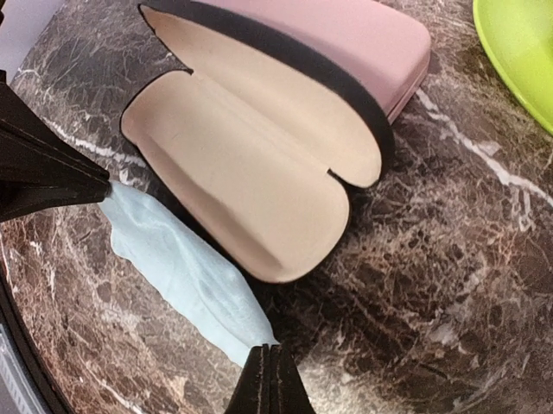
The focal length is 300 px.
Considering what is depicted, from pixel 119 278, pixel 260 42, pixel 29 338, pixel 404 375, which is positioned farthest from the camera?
pixel 29 338

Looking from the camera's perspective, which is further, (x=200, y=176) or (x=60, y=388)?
(x=60, y=388)

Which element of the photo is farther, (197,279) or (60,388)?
(60,388)

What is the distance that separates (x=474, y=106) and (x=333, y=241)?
0.108 meters

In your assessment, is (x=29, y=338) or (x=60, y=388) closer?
(x=60, y=388)

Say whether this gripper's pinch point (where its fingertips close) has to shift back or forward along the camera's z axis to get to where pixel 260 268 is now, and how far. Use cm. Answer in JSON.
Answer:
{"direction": "forward", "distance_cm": 3.6}

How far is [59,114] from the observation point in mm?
255

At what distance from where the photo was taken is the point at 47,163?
105 mm

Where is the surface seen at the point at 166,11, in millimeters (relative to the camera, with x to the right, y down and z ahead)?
(-46, -88, 107)

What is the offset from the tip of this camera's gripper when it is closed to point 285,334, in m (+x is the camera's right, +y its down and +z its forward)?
(0.008, 0.012, 0.046)

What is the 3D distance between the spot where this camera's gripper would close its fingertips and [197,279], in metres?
0.046

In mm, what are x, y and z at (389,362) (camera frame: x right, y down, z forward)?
(58, 74, 120)

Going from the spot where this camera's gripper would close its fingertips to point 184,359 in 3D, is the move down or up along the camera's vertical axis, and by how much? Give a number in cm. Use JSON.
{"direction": "down", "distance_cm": 3.8}

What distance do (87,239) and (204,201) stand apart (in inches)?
4.70

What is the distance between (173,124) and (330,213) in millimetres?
111

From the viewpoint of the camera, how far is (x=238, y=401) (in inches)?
2.41

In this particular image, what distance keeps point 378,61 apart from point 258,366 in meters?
0.131

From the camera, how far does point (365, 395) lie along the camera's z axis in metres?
0.120

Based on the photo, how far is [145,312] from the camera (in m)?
0.170

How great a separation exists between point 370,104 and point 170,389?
185mm

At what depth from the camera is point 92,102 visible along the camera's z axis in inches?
9.21

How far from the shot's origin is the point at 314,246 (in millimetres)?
131

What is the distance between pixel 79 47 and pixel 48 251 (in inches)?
9.60

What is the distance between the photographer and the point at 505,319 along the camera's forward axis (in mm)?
104

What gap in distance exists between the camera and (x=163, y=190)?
0.181 m

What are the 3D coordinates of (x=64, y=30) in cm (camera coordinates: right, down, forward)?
(-30.5, -26.5, 31.5)

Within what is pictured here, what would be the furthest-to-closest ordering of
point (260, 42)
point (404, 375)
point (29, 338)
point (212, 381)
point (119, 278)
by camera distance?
point (29, 338) → point (119, 278) → point (212, 381) → point (404, 375) → point (260, 42)
